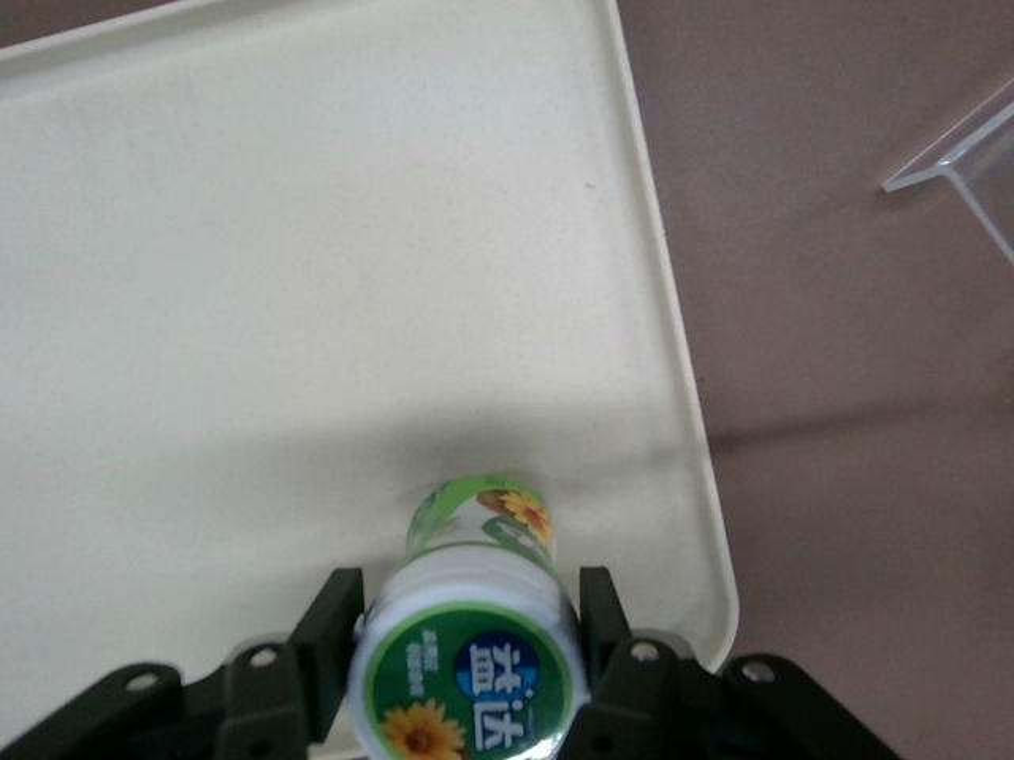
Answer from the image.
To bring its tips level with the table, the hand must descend 0.068 m.
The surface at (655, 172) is 0.000 m above the table.
